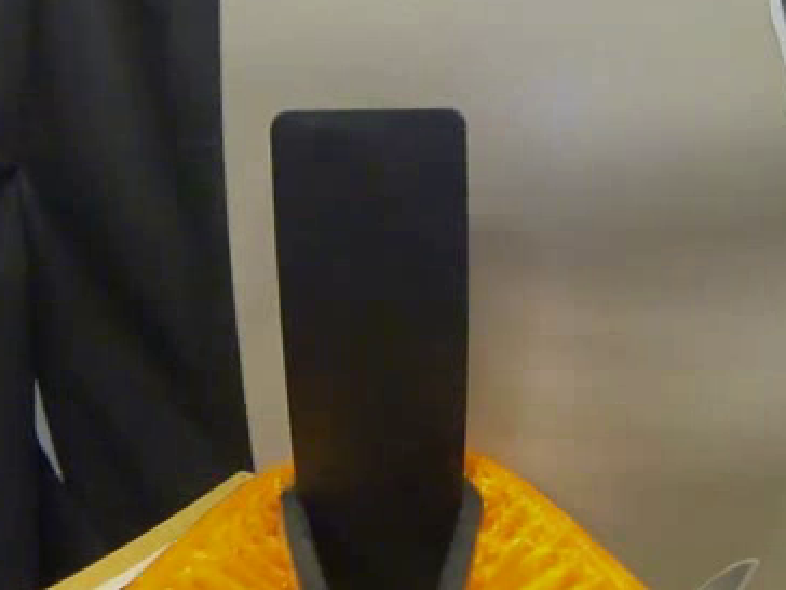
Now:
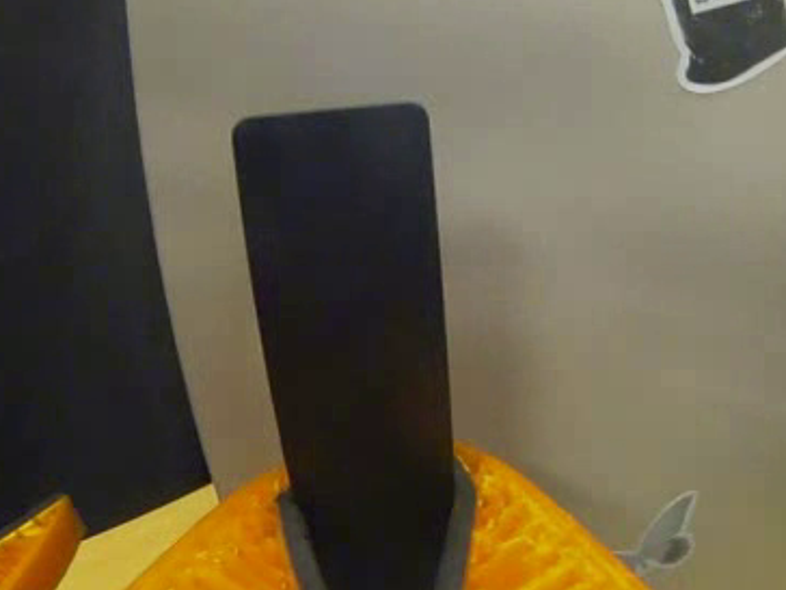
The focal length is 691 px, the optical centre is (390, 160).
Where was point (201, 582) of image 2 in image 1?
on the gripper
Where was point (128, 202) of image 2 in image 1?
out of view
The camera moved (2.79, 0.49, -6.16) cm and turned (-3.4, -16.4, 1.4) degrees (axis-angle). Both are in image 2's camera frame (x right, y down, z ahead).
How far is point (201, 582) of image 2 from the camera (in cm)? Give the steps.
Match in image 1: it moves with the camera, so can't triangulate
Estimated depth ≈ 8.2 cm
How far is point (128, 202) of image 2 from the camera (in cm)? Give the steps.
Match in image 1: out of view, so can't triangulate
Estimated depth ≈ 50.8 cm
